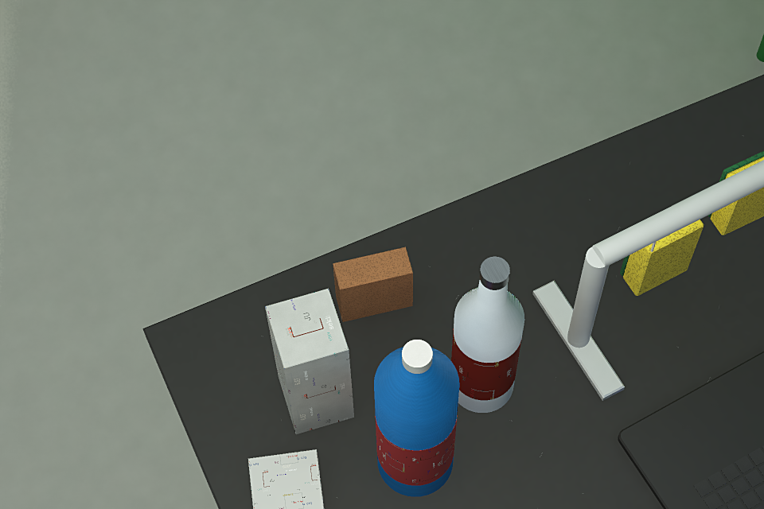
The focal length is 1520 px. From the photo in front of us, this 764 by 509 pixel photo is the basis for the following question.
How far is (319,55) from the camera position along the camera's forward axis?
2.824 metres

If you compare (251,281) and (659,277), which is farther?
(251,281)

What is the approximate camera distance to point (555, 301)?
6.067 ft

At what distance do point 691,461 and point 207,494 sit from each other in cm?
94.6

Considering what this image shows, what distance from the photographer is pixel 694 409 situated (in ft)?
5.849

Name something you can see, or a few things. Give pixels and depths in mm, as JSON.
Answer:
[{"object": "box", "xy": [311, 360], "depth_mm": 1615}]

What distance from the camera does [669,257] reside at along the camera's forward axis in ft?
5.738

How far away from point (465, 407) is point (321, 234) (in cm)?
90.4

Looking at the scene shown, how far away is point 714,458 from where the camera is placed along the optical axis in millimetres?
1755

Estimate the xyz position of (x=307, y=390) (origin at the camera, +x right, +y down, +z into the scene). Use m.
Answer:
(-0.082, 0.150, 1.681)

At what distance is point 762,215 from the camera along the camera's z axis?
178.7cm

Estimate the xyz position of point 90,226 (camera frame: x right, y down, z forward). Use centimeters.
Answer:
(-51.0, -4.9, 266.6)

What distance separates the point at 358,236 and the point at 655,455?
99.5 centimetres

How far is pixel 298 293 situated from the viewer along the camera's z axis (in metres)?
1.872

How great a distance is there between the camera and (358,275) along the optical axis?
177.9 centimetres

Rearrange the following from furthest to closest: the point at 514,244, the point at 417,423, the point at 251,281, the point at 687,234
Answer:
the point at 251,281 > the point at 514,244 > the point at 687,234 > the point at 417,423

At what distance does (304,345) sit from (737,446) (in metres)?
0.527

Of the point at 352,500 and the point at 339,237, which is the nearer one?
the point at 352,500
